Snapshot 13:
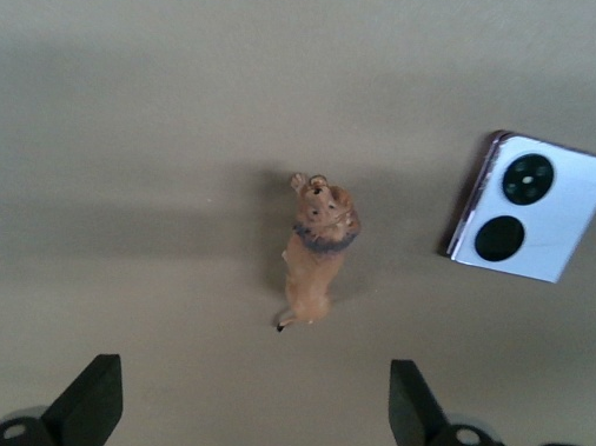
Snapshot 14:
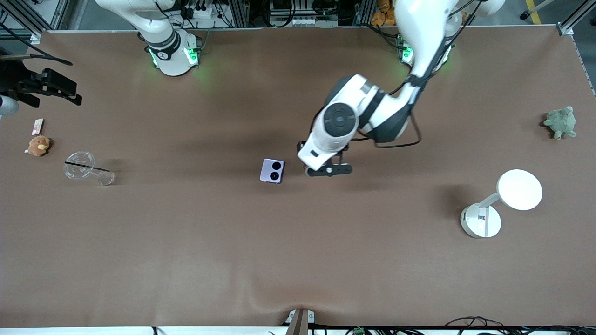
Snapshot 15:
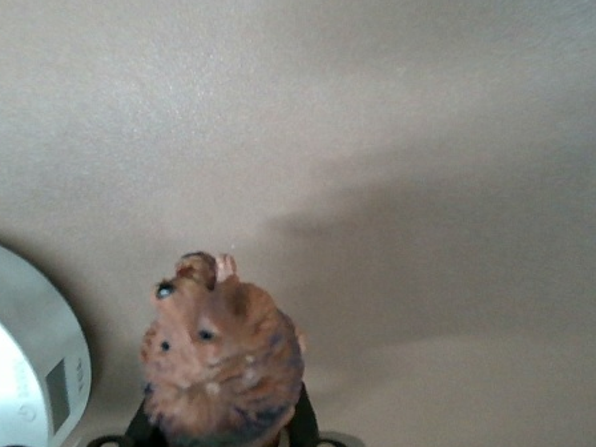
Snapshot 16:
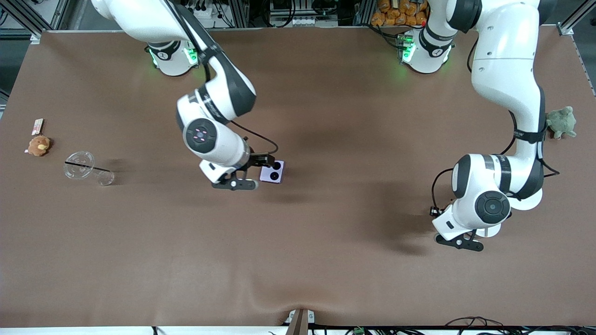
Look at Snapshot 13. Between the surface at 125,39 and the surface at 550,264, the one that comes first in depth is the surface at 125,39.
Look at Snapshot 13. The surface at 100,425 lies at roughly 13.5 cm from the camera.
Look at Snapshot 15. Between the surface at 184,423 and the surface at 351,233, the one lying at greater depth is the surface at 351,233.
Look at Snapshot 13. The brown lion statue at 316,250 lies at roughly 22.3 cm from the camera.
